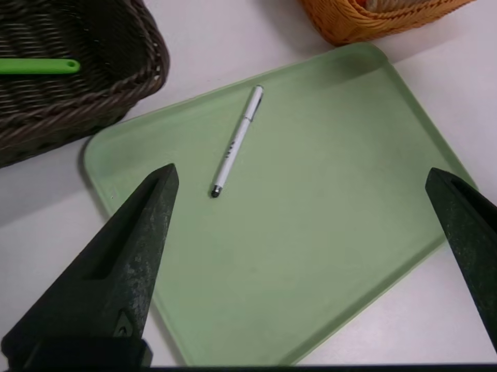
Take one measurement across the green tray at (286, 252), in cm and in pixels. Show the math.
Physical size: about 27.2 cm
Opposite edges: (232, 85), (351, 317)
Apparent size = sqrt((351 - 232)^2 + (317 - 85)^2) = 261 px
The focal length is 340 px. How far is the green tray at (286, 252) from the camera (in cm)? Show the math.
Distance = focal length * physical size / apparent size = 340 * 27.2 / 261 = 35.4 cm
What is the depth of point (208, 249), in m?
0.31
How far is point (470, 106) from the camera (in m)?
0.48
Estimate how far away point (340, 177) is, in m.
0.37
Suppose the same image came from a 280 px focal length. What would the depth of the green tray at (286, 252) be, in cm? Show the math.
Distance = focal length * physical size / apparent size = 280 * 27.2 / 261 = 29.2 cm
